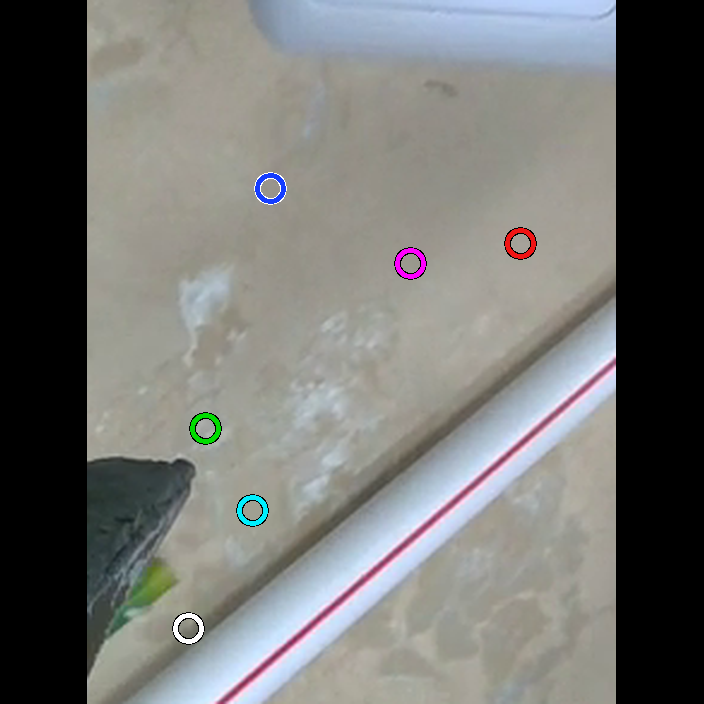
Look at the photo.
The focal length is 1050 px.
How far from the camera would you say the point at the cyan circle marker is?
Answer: ~33.0 centimeters
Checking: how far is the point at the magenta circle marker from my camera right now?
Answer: ~35.1 centimeters
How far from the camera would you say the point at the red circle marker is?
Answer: ~36.8 centimeters
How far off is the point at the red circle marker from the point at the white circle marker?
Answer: ~16.8 centimeters
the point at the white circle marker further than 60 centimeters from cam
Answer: nope
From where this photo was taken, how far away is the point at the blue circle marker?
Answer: ~33.2 centimeters
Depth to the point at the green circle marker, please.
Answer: ~32.4 centimeters
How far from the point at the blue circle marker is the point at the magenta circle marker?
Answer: ~5.4 centimeters
